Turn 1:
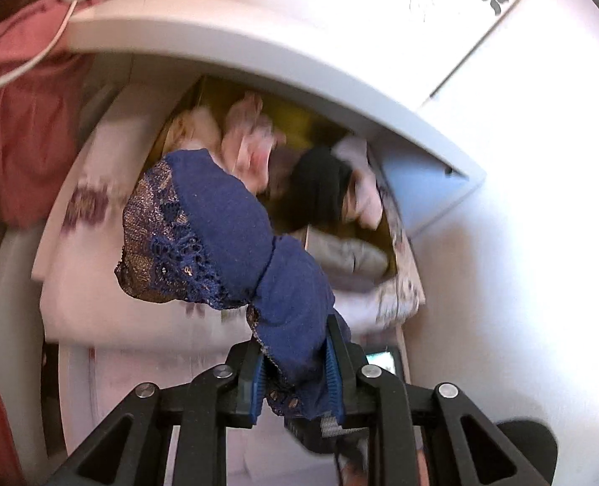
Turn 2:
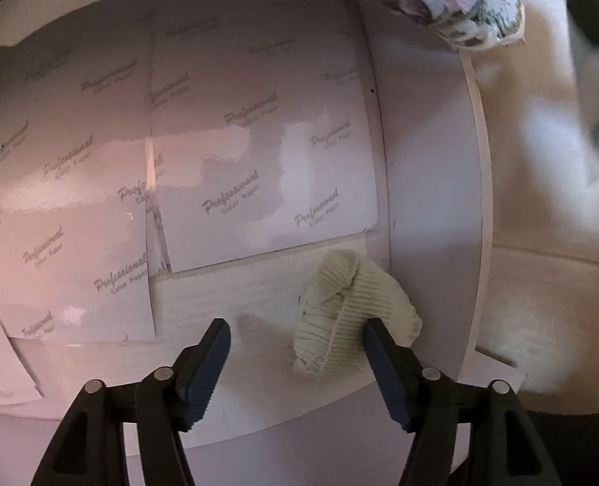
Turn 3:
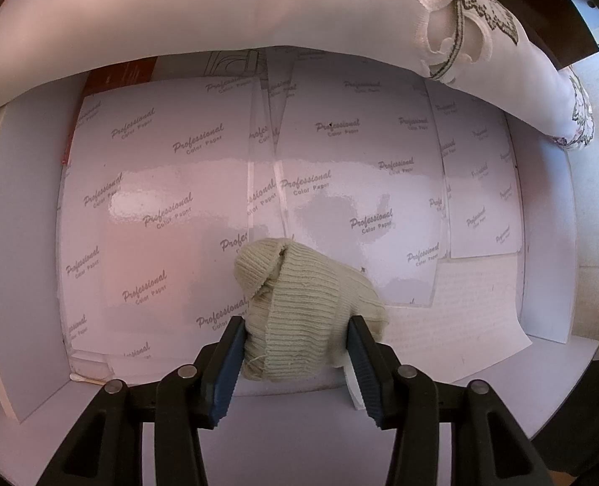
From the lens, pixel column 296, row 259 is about 4in away.
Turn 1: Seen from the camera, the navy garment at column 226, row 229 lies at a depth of 3in.
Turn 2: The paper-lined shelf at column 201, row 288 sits 5in from the camera.
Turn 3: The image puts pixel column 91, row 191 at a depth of 5in.
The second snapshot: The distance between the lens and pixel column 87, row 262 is 4in.
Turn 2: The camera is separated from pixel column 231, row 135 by 5in.
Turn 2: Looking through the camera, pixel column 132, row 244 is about 4in away.
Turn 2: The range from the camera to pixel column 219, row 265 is 5in.
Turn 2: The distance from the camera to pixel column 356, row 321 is 4in.
